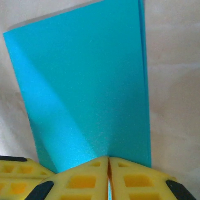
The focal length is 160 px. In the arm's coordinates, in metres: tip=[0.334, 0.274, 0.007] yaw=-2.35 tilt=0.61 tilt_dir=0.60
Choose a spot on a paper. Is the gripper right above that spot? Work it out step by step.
Paper: at (86, 83)
Spot straight below the gripper: (112, 163)
Offset right in the image ≈ -0.014 m
Offset up in the image ≈ 0.045 m
Image right, in the arm's axes = (cos(yaw), sin(yaw)) = (cos(-2.35), sin(-2.35)) = (-0.703, -0.711)
Image up, in the arm's axes = (-sin(yaw), cos(yaw)) = (0.711, -0.703)
Move = offset right * image right + offset up * image up = -0.014 * (-0.703, -0.711) + 0.045 * (0.711, -0.703) = (0.042, -0.022) m
Target = tip + move = (0.334, 0.274) + (0.042, -0.022) = (0.376, 0.252) m
Distance to move = sqrt(0.042^2 + (-0.022)^2) = 0.047 m
Lined up (within 0.02 m)? 0.047 >= 0.02, so no
